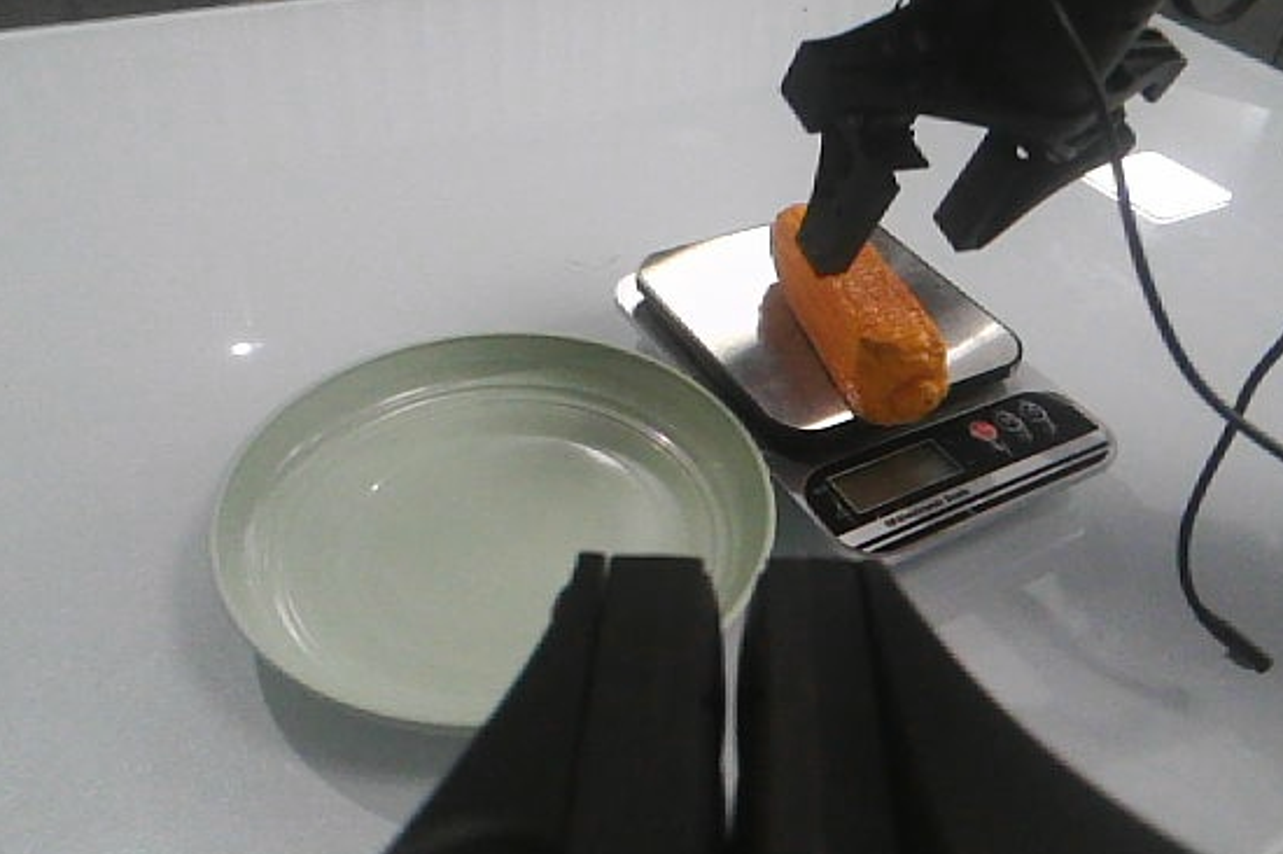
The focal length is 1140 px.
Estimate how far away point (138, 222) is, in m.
0.589
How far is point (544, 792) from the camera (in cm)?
7.7
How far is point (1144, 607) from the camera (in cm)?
44.6
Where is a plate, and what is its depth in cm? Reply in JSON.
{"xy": [409, 516], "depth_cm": 43.2}
